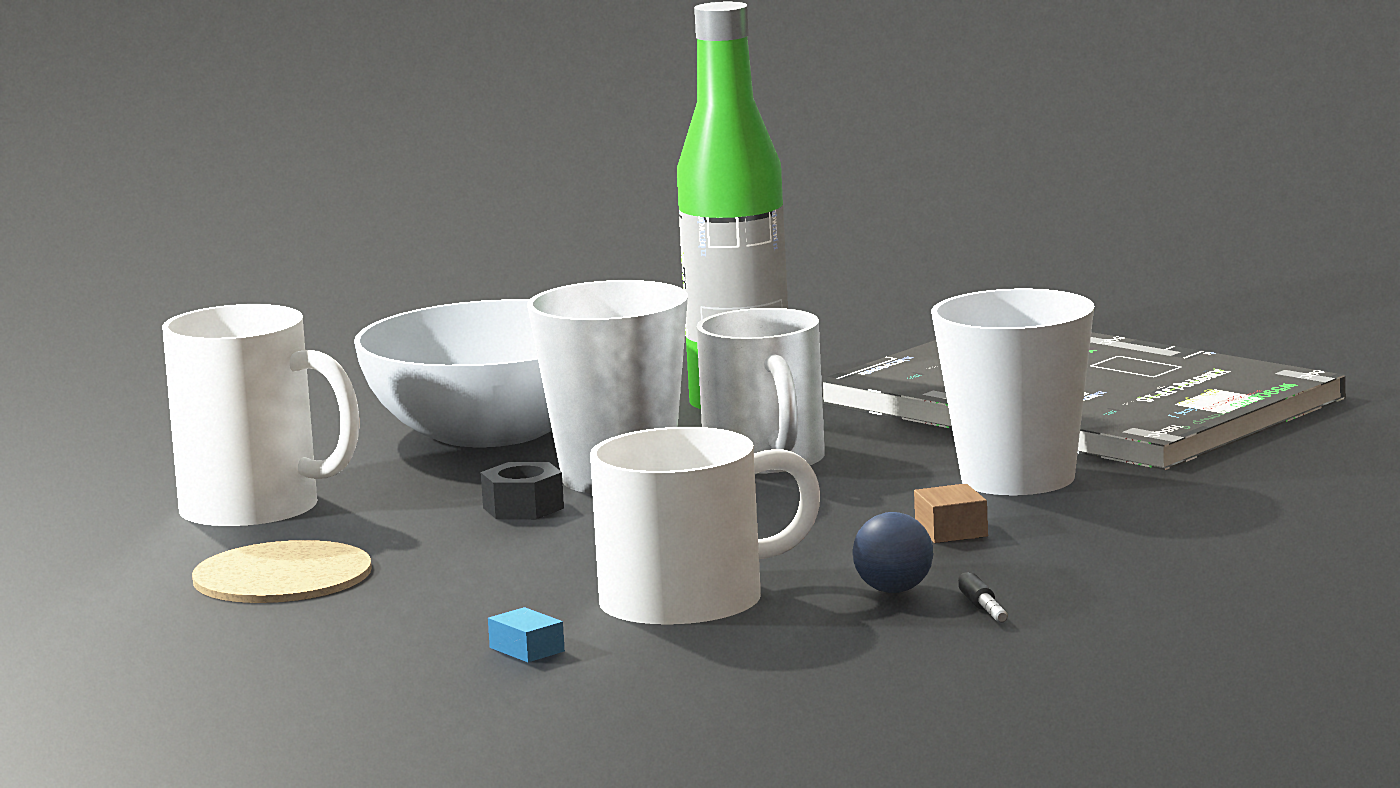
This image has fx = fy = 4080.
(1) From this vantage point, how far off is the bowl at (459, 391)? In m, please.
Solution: 2.25 m.
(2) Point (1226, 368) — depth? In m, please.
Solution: 2.33 m.
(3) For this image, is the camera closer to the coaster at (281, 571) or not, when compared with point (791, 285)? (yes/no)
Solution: Yes.
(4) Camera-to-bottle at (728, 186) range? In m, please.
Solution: 2.31 m.
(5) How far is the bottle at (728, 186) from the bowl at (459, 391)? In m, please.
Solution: 0.20 m.
